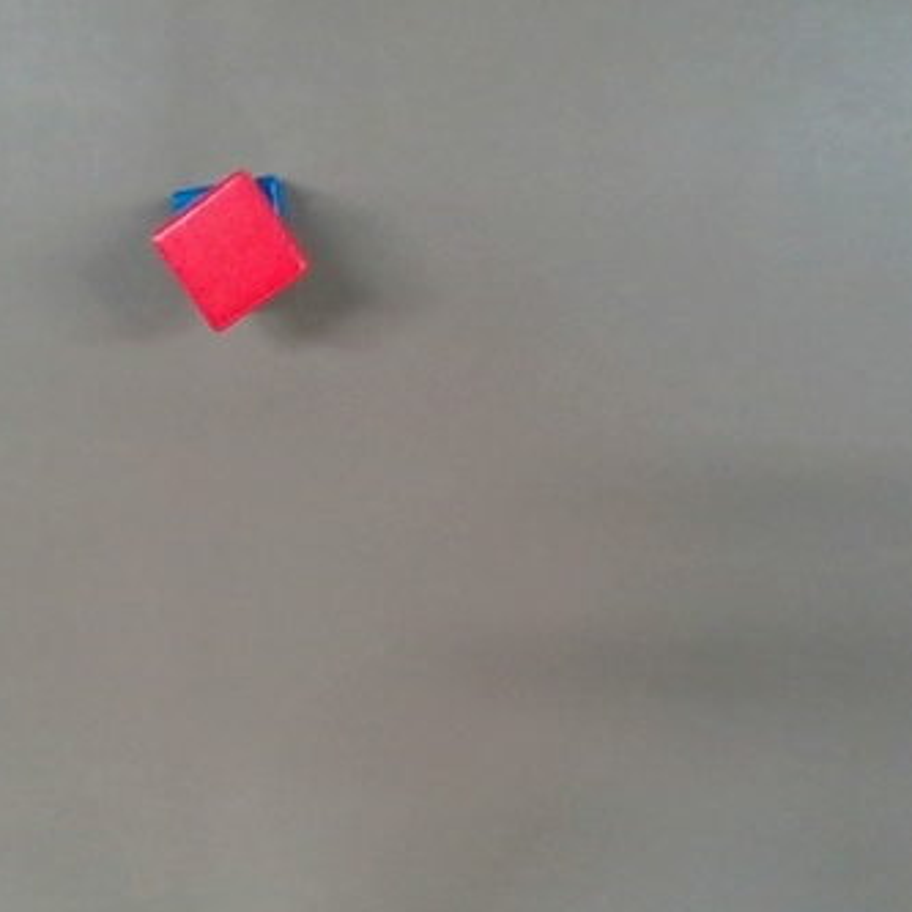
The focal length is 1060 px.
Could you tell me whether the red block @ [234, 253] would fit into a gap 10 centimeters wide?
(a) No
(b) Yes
b
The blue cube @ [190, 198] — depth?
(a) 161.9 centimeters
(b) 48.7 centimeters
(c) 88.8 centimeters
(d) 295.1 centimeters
b
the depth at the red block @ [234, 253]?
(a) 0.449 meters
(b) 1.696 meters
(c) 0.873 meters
a
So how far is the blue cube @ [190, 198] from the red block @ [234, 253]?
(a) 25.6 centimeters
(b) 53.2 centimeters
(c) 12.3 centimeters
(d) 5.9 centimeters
d
